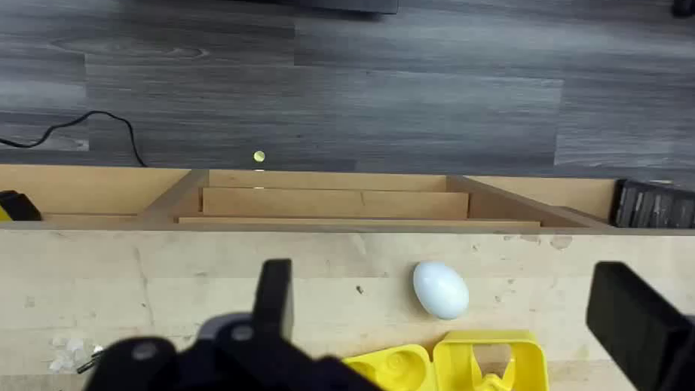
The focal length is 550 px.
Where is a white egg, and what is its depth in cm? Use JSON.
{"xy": [442, 290], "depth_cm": 51.8}
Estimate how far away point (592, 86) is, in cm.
167.4
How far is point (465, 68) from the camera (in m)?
1.599
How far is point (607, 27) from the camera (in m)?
1.641
